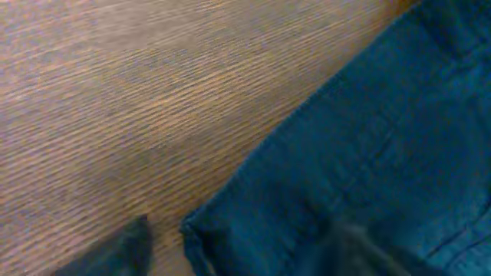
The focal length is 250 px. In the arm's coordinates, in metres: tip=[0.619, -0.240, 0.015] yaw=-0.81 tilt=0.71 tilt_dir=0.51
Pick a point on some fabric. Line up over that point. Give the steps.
Fabric: at (374, 160)
Where the gripper would land: (238, 223)
Offset right in the image ≈ 0.070 m
Offset up in the image ≈ 0.030 m
Image right, in the arm's axes = (cos(yaw), sin(yaw)) = (cos(-0.81), sin(-0.81)) = (0.689, -0.724)
Image up, in the arm's axes = (-sin(yaw), cos(yaw)) = (0.724, 0.689)
Move = offset right × image right + offset up × image up = 0.070 × (0.689, -0.724) + 0.030 × (0.724, 0.689) = (0.070, -0.030) m
Target = tip + move = (0.619, -0.240) + (0.070, -0.030) = (0.689, -0.270) m
Length of the move = √(0.070² + (-0.030)²) = 0.076 m
Already lined up (within 0.02 m)? 0.076 ≥ 0.02, so no
